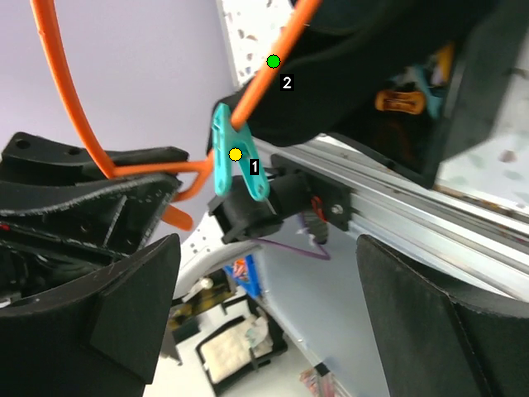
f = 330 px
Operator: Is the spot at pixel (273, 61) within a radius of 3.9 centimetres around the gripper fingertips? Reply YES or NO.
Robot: NO
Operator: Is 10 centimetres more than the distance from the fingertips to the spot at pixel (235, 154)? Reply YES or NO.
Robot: YES
